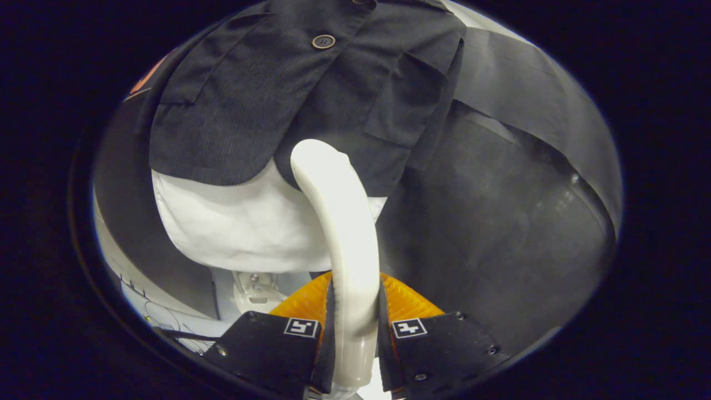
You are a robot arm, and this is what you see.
Q: From the camera, how far is the garment steamer located at (340, 233)?
A: 0.114 m.
Q: From the camera, how far is the point at (426, 319)?
A: 0.064 m.
Q: From the camera, how far is the point at (415, 322)?
A: 0.063 m.
